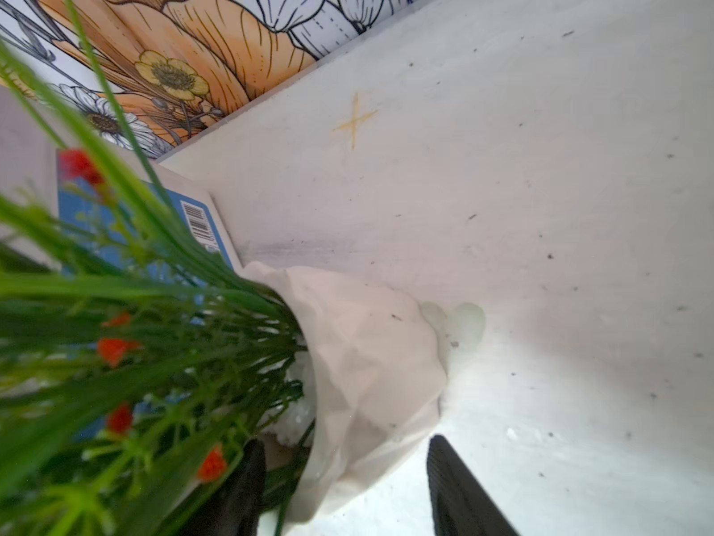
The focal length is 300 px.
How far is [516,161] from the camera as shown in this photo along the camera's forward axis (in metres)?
0.147

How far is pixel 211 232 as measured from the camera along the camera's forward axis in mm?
259

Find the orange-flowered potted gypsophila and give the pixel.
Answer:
(362, 347)

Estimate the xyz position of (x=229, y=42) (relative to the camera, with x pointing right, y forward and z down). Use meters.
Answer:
(-0.104, 0.244, -0.170)

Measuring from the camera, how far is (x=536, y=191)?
0.140 metres

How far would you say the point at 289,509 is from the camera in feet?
0.289

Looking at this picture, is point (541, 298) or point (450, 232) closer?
point (541, 298)

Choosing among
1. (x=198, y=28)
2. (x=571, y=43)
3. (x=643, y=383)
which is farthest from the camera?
(x=198, y=28)

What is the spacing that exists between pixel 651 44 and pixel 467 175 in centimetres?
7.7

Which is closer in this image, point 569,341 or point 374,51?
point 569,341

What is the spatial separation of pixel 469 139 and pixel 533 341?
98mm

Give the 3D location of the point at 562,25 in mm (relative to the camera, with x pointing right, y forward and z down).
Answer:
(94, 146, -104)

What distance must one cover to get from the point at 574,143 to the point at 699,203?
0.150ft

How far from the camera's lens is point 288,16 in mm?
221

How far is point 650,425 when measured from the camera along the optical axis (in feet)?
0.358

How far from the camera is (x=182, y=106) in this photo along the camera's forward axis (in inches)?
12.68

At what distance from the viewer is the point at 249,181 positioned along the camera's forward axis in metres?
0.275

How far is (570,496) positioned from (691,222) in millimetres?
104
